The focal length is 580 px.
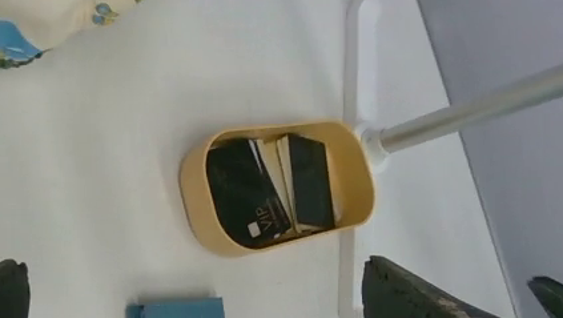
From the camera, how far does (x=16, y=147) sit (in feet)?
1.26

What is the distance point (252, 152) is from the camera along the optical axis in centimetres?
48.9

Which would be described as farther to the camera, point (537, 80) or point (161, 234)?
point (537, 80)

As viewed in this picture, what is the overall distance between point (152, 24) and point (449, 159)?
40.6 cm

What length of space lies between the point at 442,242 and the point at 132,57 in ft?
1.33

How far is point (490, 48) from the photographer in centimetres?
79.7

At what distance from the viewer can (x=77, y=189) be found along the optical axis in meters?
0.41

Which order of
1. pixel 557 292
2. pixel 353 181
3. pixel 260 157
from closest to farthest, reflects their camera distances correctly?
pixel 557 292
pixel 260 157
pixel 353 181

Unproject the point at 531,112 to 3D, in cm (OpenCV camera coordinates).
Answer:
(30.7, -5.6, 76.9)

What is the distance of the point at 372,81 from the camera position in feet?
2.13

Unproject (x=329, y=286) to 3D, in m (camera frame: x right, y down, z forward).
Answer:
(0.043, 0.120, 0.542)

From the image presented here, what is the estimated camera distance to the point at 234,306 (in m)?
0.47

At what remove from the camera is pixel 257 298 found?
0.48 meters

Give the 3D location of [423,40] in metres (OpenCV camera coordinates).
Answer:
(0.174, -0.147, 0.763)

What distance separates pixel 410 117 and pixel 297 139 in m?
0.21

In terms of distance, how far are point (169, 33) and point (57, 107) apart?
0.13 meters

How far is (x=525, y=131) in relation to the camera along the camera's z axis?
777 millimetres

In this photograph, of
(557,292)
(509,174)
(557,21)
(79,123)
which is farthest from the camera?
(509,174)

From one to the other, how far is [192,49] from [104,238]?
0.19 metres

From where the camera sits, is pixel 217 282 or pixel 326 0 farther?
pixel 326 0

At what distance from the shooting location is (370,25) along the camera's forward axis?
677 millimetres

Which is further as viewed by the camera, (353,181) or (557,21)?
(557,21)

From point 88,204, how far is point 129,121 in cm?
7.9
